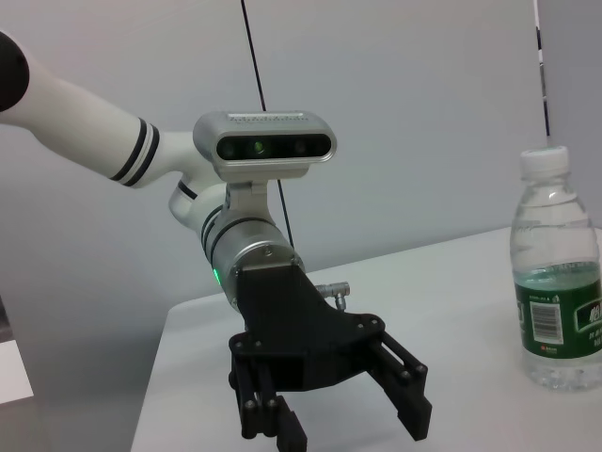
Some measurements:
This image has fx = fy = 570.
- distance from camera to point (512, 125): 84.5 cm
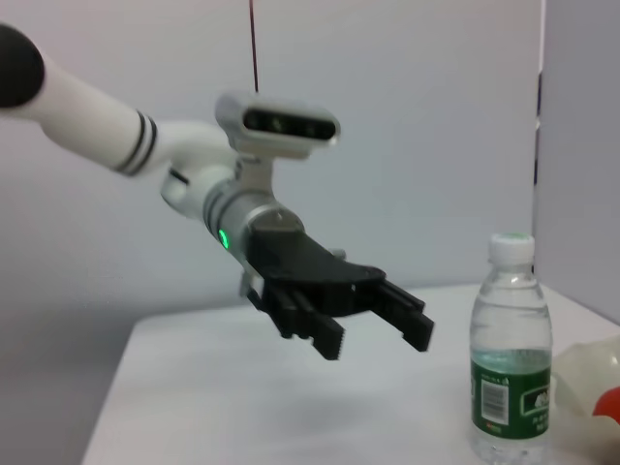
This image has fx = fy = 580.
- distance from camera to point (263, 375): 63.2 cm
